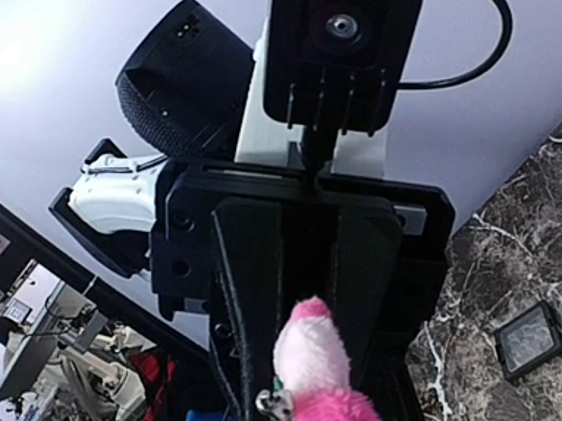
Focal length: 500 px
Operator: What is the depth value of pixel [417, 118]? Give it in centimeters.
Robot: 68.1
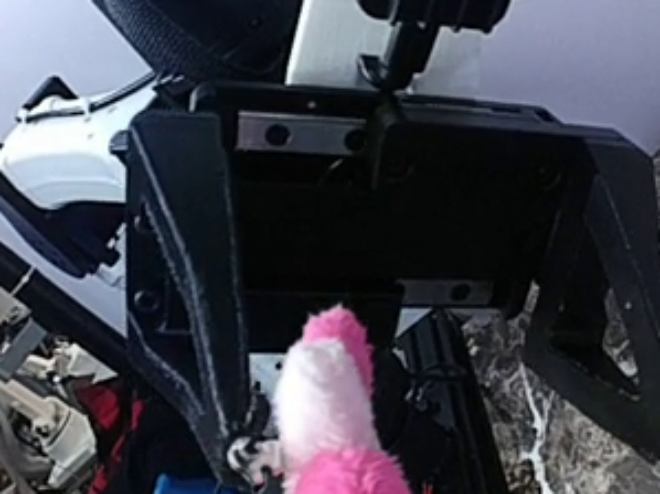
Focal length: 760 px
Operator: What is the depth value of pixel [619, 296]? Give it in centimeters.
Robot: 15.6
